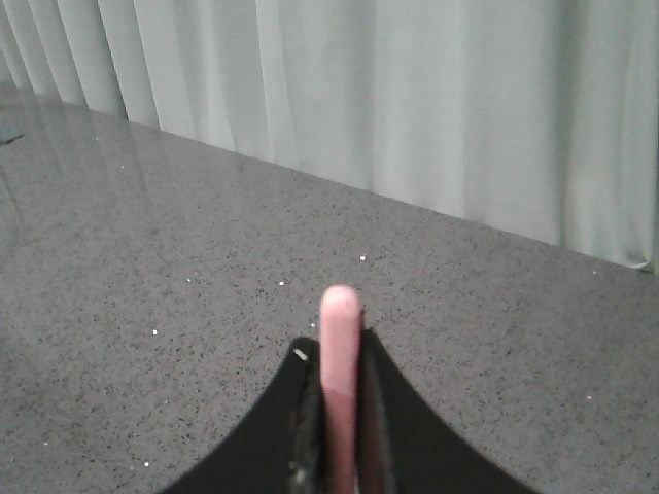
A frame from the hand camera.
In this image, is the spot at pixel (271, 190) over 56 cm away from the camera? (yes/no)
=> Yes.
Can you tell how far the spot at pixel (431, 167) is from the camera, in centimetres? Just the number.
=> 63.0
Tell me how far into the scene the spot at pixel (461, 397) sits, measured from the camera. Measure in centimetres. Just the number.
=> 39.6
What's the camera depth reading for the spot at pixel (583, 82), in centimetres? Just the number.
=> 49.5
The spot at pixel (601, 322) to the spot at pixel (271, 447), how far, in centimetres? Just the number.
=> 46.9
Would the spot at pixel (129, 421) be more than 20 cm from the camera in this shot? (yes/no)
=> Yes.
